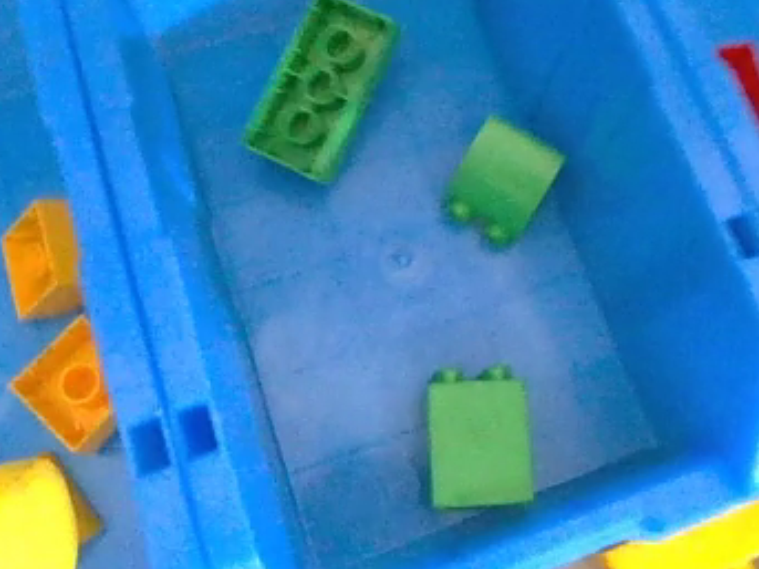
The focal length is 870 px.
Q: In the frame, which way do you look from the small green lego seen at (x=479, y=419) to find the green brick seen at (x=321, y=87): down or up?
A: up
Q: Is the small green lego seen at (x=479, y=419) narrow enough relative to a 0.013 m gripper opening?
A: no
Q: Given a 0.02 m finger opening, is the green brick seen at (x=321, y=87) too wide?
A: yes
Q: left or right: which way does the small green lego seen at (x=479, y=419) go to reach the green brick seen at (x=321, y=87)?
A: left
